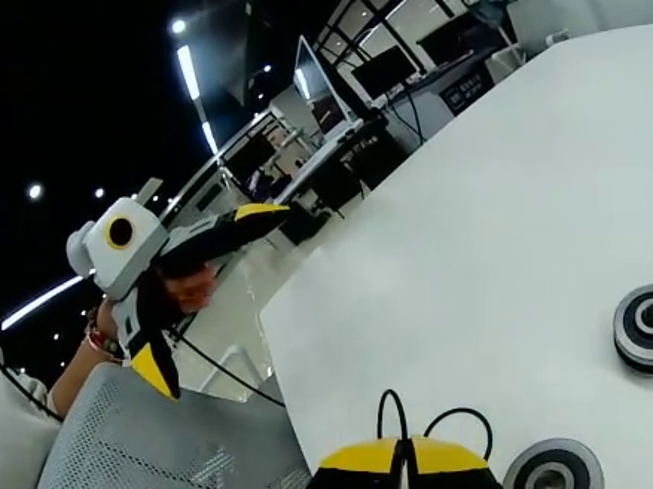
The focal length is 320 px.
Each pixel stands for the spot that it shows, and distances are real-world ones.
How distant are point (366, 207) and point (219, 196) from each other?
5.66 m

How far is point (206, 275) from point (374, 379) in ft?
0.58

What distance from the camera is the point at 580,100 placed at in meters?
0.29

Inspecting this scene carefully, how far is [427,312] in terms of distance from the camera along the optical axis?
224 millimetres

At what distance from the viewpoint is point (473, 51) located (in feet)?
6.22

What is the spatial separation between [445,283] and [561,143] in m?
0.21

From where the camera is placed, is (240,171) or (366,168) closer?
(366,168)

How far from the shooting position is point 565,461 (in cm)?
6.8

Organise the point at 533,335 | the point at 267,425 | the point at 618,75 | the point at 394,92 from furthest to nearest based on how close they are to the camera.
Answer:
the point at 394,92 → the point at 618,75 → the point at 267,425 → the point at 533,335

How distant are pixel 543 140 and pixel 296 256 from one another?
341.2 centimetres

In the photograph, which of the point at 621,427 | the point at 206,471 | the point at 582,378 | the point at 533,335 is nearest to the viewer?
the point at 621,427

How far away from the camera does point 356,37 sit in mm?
4023

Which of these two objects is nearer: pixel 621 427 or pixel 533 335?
pixel 621 427

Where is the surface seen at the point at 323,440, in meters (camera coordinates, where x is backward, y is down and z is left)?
(-0.198, 0.141, 0.008)

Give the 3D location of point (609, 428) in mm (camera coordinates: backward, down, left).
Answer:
(-72, 73, -112)

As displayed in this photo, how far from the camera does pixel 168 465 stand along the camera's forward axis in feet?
0.57

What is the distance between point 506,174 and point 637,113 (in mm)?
179

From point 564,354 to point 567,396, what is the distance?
0.94 inches

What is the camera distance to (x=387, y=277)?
1.009ft

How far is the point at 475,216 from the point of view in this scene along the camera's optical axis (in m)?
0.27

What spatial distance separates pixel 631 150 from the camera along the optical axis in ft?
0.55

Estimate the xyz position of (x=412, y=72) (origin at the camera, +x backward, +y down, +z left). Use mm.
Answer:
(-2522, -1612, -689)

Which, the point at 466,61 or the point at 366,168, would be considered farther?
the point at 366,168
